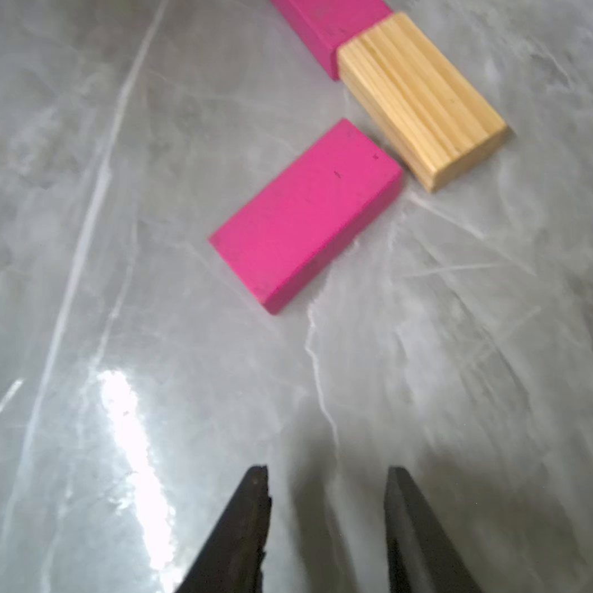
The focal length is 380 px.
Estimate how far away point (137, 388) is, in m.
0.12
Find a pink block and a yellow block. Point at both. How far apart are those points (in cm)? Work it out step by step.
Pink block: pixel (278, 241), depth ≈ 11.7 cm
Yellow block: pixel (443, 127), depth ≈ 12.4 cm
Offset in the image plane ≈ 6.4 cm
Depth offset = 12.4 − 11.7 = 0.7 cm
Total distance = √(offset in the image plane² + depth offset²) = √(6.4² + 0.7²) = 6.4 cm
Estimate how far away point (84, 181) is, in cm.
15.0
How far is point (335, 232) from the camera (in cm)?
11.7
